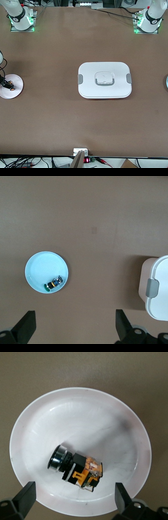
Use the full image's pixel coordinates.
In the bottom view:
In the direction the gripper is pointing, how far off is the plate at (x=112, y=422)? 2.0 centimeters.
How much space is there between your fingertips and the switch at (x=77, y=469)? 2.0 centimeters.
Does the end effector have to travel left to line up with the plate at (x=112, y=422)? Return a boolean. False
